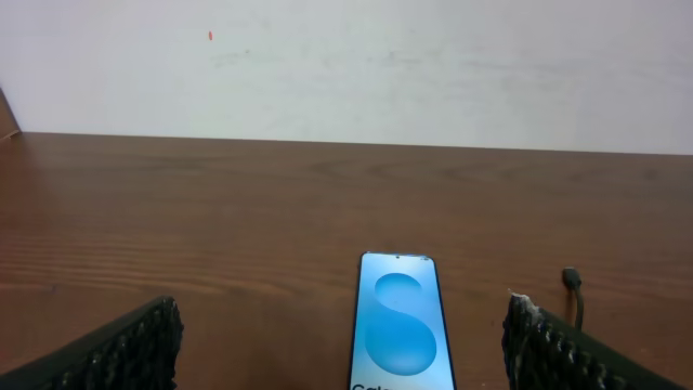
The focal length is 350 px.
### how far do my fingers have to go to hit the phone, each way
Right: 4.0 cm, down: 14.9 cm, forward: 11.7 cm.

